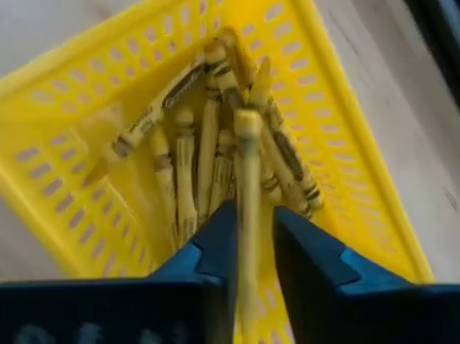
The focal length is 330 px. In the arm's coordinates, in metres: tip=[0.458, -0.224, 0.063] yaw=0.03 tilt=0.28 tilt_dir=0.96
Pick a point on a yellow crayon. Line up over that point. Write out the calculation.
Yellow crayon: at (248, 170)
Where the gripper would land: (241, 190)
Gap right in the image ~ 0.002 m
Gap up in the image ~ 0.009 m
Image right, in the arm's axes = (cos(yaw), sin(yaw)) = (cos(0.03), sin(0.03)) = (1.000, 0.030)
Image up, in the arm's axes = (-sin(yaw), cos(yaw)) = (-0.030, 1.000)
Move = gap right * image right + gap up * image up = 0.002 * (1.000, 0.030) + 0.009 * (-0.030, 1.000) = (0.002, 0.009) m
New position = tip + move = (0.458, -0.224) + (0.002, 0.009) = (0.460, -0.215) m
Length of the move = sqrt(0.002**2 + 0.009**2) = 0.009 m
Already lined up (within 0.02 m)? 0.009 < 0.02, so yes
